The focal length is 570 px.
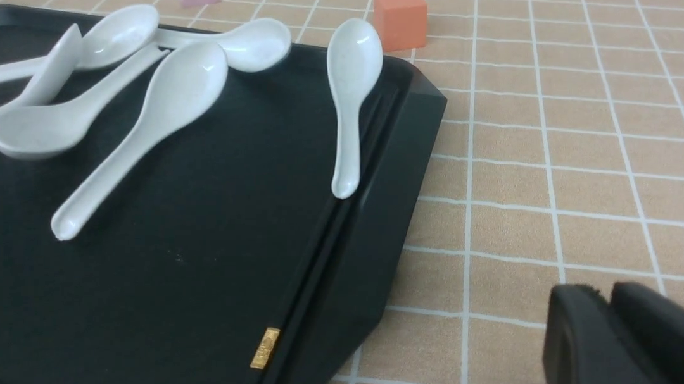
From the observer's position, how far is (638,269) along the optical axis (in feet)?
0.972

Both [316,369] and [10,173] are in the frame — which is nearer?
[316,369]

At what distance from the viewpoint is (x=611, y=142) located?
1.212 ft

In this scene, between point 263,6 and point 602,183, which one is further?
point 263,6

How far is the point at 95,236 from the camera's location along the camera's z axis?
31.0cm

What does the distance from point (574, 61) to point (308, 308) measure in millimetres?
301

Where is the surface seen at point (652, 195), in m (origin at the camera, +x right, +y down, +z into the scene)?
(0.183, 0.002, 0.335)

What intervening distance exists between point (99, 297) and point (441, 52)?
30.6 centimetres

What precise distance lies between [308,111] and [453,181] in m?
0.108

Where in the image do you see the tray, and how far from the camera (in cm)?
[193, 268], 29.3 cm

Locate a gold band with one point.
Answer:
(265, 347)

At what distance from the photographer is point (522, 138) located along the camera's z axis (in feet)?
1.229

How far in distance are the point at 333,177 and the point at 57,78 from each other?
8.22 inches

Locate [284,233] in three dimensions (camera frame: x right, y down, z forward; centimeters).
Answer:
(-3.1, 2.2, 30.8)

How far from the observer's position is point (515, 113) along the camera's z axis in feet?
1.292

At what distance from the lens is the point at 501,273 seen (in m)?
0.296

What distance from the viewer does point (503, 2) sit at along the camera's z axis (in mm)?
513

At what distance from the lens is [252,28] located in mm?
408
